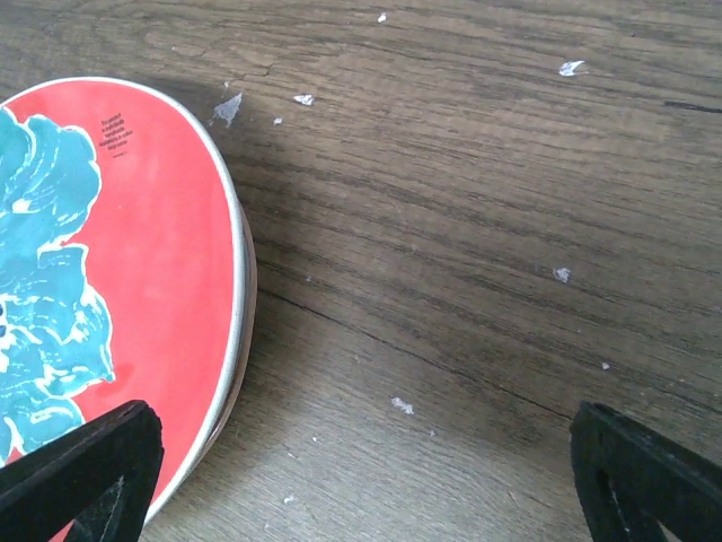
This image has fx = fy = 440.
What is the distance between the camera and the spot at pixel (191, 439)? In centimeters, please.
15.2 cm.
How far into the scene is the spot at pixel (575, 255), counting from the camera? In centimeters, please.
16.3 cm.
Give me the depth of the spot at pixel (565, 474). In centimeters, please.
Looks like 15.0 cm.
